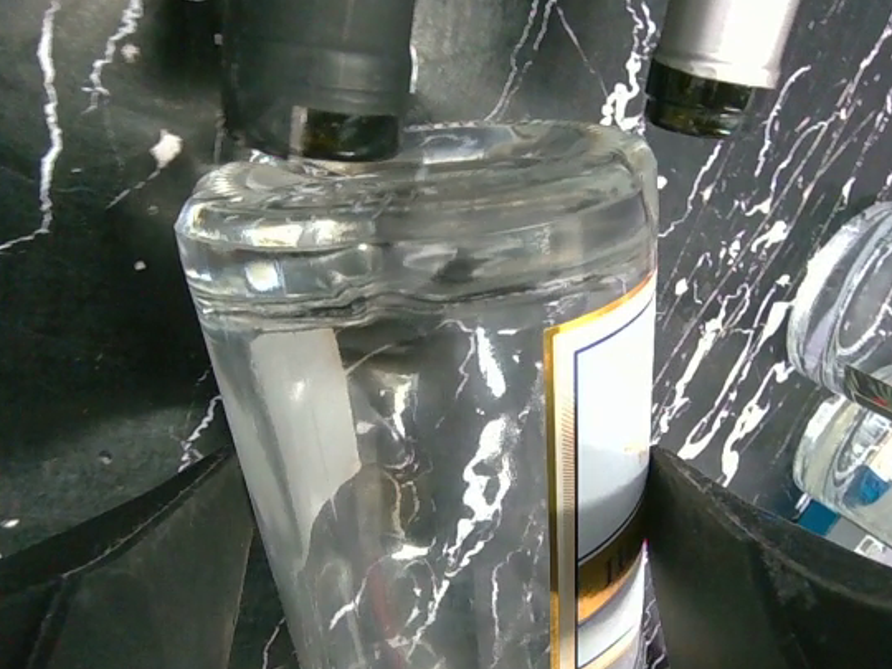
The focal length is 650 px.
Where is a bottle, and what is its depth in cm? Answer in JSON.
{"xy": [725, 32], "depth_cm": 13.4}
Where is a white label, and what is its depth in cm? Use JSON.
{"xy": [597, 354], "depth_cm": 11.4}
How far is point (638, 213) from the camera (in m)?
0.115
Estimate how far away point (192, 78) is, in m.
0.130
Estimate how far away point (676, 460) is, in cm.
13.3
